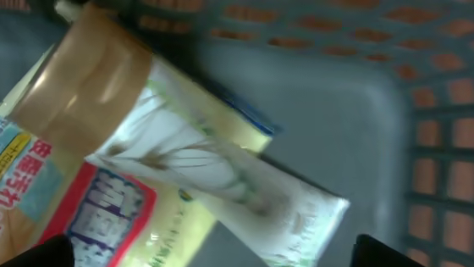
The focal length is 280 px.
- From the hand camera, give the grey basket seen at x=376, y=111's vertical offset from the gripper centerline. Answer in mm.
= up 7
- right shift needed to reach the tan cap seen at x=88, y=83?
= Nope
- I'm the arm. In my wrist camera, how far is the tan cap seen at x=88, y=83 above or below where I'm pointing, in mm?
= up 52
- Find the distance between the grey basket seen at x=376, y=111 and the camera. Answer in mm. Just the number.
= 215
- Along the approach axis, how far is the tan cap seen at x=88, y=83 ahead of the jaws, in mm? Just the number.
= 25
